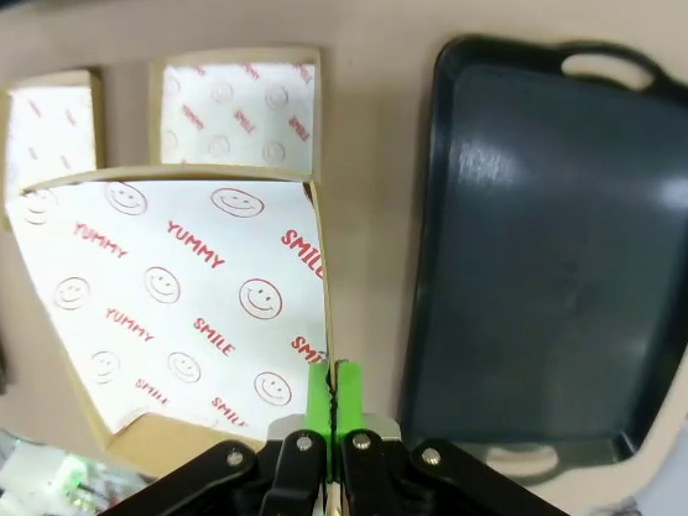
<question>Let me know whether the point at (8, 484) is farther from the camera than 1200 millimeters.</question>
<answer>No</answer>
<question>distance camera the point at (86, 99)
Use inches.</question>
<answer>13.2 inches</answer>
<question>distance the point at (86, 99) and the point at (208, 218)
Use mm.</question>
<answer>298 millimeters</answer>
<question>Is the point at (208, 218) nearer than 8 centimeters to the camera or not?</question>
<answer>No</answer>
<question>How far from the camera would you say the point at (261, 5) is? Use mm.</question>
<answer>305 millimeters</answer>
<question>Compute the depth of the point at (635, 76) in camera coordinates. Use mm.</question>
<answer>292 millimeters</answer>
